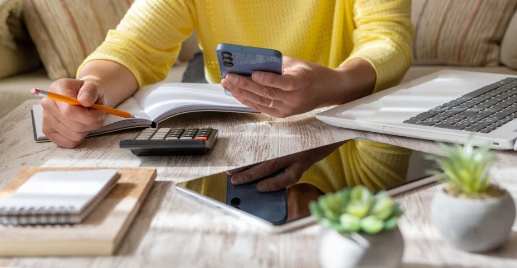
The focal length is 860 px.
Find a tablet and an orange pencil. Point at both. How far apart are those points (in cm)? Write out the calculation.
Tablet: at (307, 181), depth ≈ 81.5 cm
Orange pencil: at (76, 102), depth ≈ 100.1 cm
Gap across the image ≈ 27.1 cm
Depth gap = 100.1 − 81.5 = 18.6 cm
Total distance = √(gap across the image² + depth gap²) = √(27.1² + 18.6²) = 32.9 cm
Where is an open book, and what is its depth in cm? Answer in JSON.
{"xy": [159, 106], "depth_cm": 107.0}
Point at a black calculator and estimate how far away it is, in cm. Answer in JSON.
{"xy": [171, 142], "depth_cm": 90.8}
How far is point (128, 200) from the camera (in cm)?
77.2
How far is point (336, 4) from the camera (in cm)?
134.5
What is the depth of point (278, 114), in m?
1.048
